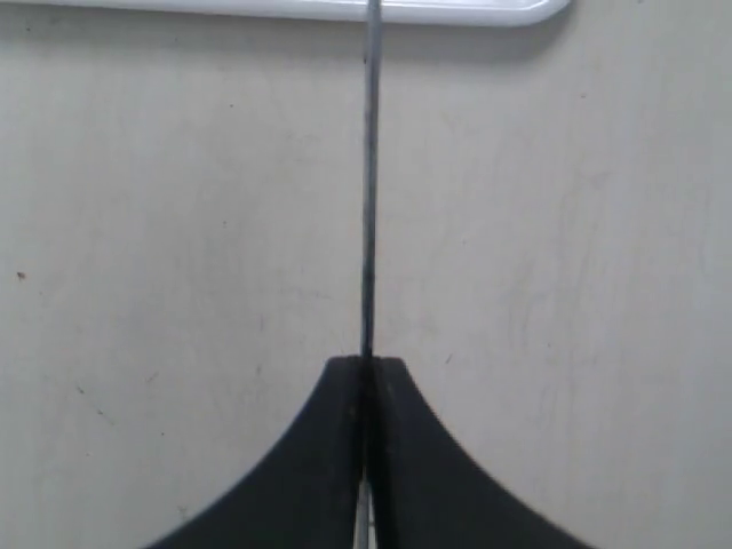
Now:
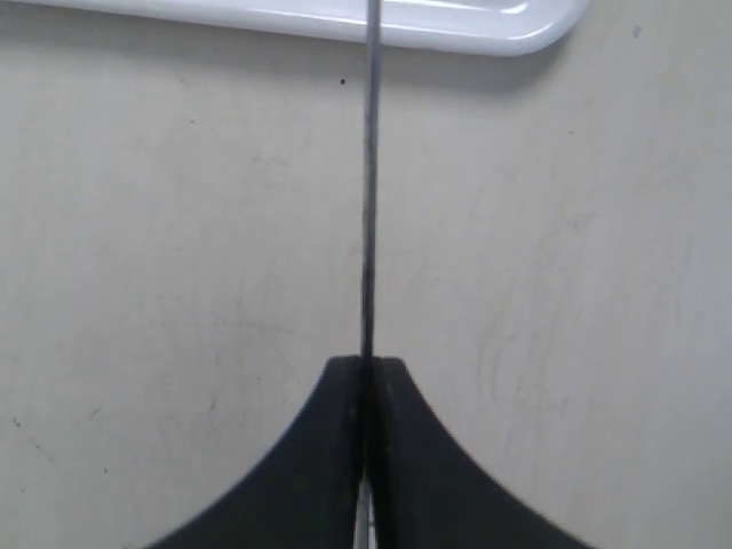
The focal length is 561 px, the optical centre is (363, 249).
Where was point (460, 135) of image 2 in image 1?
[477, 104]
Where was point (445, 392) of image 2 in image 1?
[477, 351]
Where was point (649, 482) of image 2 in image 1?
[684, 435]
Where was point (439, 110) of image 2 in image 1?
[456, 81]
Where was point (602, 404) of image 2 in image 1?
[631, 358]
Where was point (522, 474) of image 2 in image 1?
[556, 429]
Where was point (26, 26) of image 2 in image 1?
[83, 27]
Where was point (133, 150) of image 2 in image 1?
[179, 134]
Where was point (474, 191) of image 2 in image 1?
[493, 156]
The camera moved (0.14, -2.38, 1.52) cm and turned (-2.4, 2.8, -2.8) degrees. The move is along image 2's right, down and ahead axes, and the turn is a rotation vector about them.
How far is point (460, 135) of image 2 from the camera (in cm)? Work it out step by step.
Match in image 1: (477, 104)
Lens distortion: small
Without the rotation = (477, 104) rotated by (2.4, -2.8, 2.8) degrees = (457, 85)
Parallax in y = 85 − 135 = -50 px
Pixels from centre = 85 − 249 = -164 px
Depth = (focal length × move down − pixels from centre × move ahead) ÷ parallax = (561 × (-2.38) − (-164) × 1.52) ÷ (-50) = (-1335.18 − (-249.28)) ÷ (-50) = -1085.9 ÷ (-50) = 21.7 cm
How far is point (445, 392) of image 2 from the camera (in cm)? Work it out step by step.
Match in image 1: (477, 351)
Lens distortion: small
Without the rotation = (477, 351) rotated by (2.4, -2.8, 2.8) degrees = (444, 331)
Parallax in y = 331 − 392 = -61 px
Pixels from centre = 331 − 249 = 82 px
Depth = (focal length × move down − pixels from centre × move ahead) ÷ parallax = (561 × (-2.38) − 82 × 1.52) ÷ (-61) = (-1335.18 − 124.64) ÷ (-61) = -1459.82 ÷ (-61) = 23.9 cm
